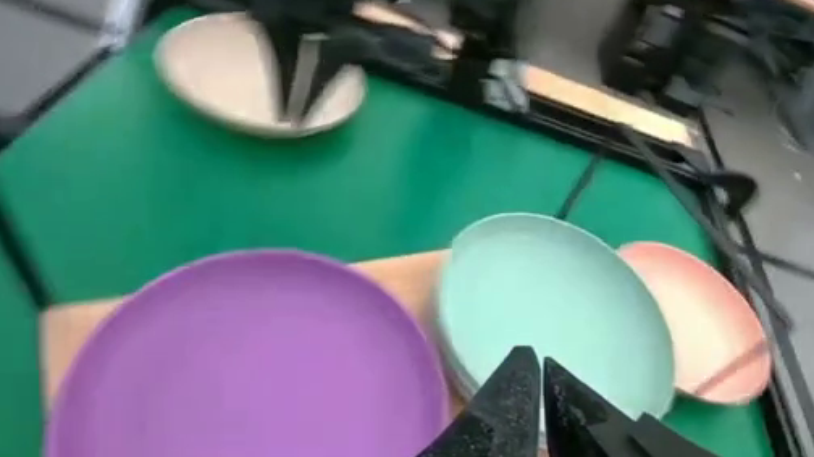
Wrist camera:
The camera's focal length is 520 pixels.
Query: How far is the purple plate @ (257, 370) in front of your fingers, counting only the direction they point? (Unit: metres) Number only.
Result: 0.19
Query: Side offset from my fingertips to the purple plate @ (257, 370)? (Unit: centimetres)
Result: left by 15
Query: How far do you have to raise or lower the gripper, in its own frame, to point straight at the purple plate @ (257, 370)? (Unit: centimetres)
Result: down by 11
